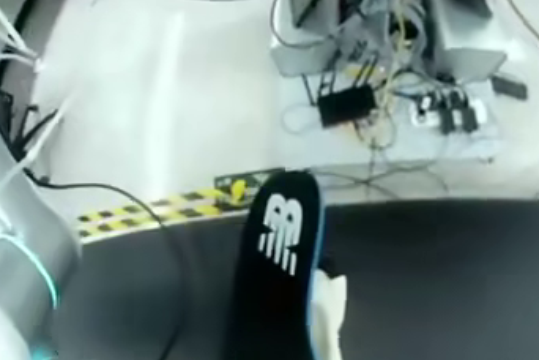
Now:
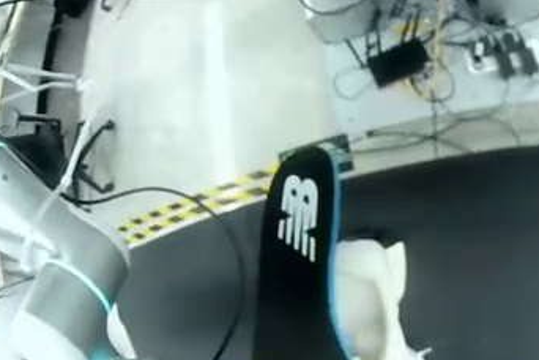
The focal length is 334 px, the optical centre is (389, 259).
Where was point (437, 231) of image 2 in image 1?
[378, 268]
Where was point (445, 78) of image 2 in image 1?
[388, 126]
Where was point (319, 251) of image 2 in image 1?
[300, 267]
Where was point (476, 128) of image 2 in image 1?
[410, 178]
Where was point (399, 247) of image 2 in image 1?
[342, 279]
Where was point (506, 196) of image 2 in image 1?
[444, 242]
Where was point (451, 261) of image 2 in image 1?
[389, 297]
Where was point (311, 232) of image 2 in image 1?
[293, 249]
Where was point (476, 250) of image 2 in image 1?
[413, 288]
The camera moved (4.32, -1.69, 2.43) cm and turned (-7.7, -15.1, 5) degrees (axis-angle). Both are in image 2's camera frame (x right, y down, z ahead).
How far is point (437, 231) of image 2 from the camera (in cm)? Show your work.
Same point in image 1: (378, 268)
Lens distortion: small
Corrected for the turn = (378, 268) rotated by (7.7, 15.1, -5) degrees = (466, 219)
Shift in x = 466 - 437 = 29 px
Pixels from centre = 466 - 389 = 77 px
Depth = (focal length * move right - pixels from centre * move ahead) / shift = (334 * 4.32 - 77 * 2.43) / 29 = (1442.88 - 187.11) / 29 = 1255.77 / 29 = 43.3 cm
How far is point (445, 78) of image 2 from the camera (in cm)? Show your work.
Same point in image 1: (388, 126)
Lens distortion: too large to triangulate
Depth: about 95.3 cm
